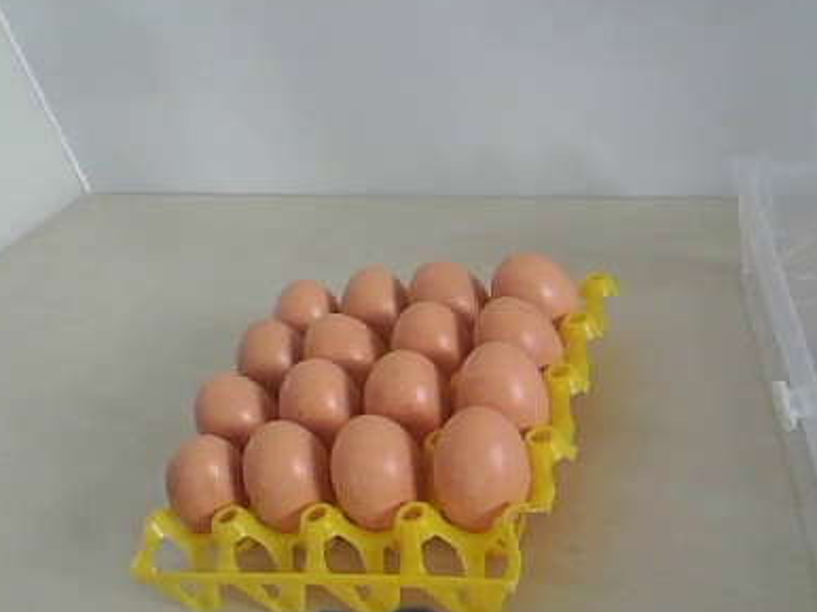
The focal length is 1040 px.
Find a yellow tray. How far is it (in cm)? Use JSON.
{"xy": [464, 570], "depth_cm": 45.9}
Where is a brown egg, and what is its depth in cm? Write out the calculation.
Location: (479, 471)
Endpoints: (481, 407), (481, 530)
Span in the image = 530 − 407 = 123 px
Actual span ≈ 5.5 cm
Distance = focal length × actual span ÷ span in the image = 1040 × 5.5 ÷ 123 = 46.5 cm
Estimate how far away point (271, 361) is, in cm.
57.0
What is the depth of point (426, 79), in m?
0.77
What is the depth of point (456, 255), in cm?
75.8
